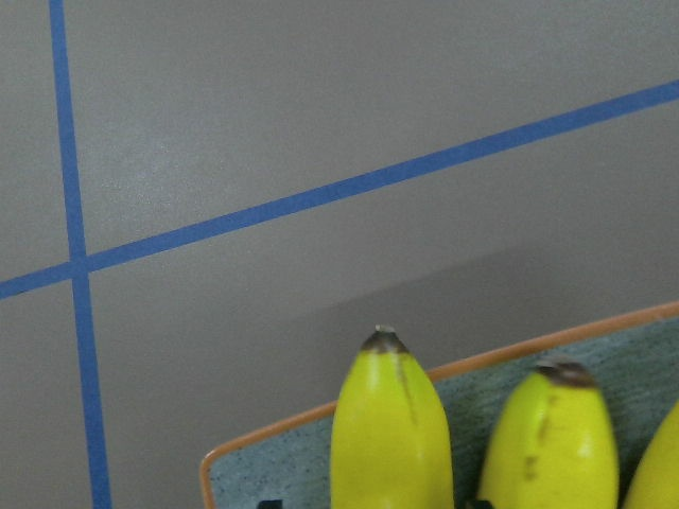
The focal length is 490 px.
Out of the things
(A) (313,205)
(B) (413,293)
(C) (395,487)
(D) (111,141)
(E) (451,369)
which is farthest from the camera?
(D) (111,141)

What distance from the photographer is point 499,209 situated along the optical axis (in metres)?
0.248

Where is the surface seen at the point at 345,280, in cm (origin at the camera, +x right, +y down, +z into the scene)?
(0.3, 1.2, 25.2)

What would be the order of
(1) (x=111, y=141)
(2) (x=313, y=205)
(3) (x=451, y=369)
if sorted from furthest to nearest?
(1) (x=111, y=141)
(2) (x=313, y=205)
(3) (x=451, y=369)

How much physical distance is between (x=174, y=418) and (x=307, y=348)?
0.251 feet

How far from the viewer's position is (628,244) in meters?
0.234

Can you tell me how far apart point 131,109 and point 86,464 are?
20.3cm

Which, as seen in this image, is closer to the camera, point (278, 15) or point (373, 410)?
point (373, 410)

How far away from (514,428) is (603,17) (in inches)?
9.05

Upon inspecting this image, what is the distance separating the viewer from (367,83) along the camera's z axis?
278 millimetres

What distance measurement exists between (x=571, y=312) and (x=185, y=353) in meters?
0.192

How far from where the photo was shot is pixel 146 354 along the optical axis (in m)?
0.260

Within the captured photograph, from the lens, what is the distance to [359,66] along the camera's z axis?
0.281 m

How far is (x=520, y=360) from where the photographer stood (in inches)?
6.90

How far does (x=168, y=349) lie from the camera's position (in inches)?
10.20

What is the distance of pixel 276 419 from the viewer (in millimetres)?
241

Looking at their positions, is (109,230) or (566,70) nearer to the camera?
(566,70)

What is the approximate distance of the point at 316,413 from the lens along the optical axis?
17.9 centimetres

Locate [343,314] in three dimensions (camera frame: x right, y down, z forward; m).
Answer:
(0.002, 0.029, 0.248)

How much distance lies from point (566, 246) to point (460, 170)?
6.4cm

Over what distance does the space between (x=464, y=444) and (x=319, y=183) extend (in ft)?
0.498

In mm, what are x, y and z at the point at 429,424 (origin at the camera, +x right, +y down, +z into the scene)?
(27, 51, 149)

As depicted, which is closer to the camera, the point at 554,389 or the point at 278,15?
the point at 554,389
